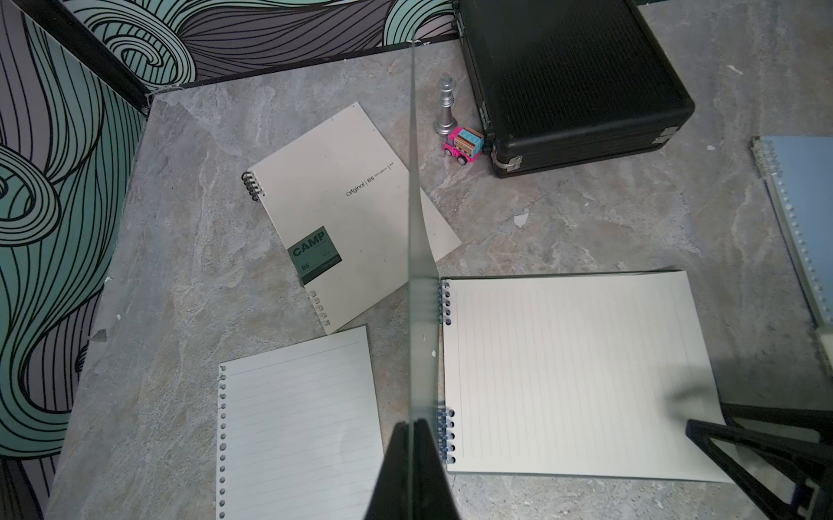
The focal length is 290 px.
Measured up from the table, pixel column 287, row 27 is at 34 mm.
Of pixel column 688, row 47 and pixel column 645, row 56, pixel column 645, row 56 is higher.
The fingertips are 223 mm off the table.
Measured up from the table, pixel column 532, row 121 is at 63 mm.
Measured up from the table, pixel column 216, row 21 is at 59 mm.
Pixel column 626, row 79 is 63 mm above the table.
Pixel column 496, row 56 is 63 mm above the table.
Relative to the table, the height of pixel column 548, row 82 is 63 mm.
